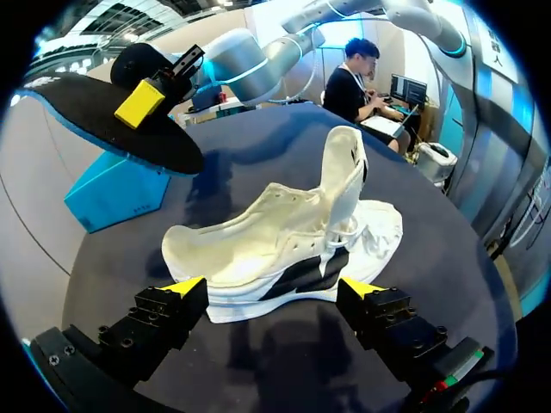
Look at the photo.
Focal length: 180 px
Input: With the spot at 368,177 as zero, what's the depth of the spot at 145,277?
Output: My estimate is -4.6 inches.
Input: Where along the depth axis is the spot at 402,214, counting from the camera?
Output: The camera is 10.6 inches from the spot at 402,214.
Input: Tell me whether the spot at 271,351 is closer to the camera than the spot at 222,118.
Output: Yes
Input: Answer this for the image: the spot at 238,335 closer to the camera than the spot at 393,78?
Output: Yes
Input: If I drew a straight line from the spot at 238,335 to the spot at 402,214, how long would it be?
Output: Straight line: 12.7 inches.
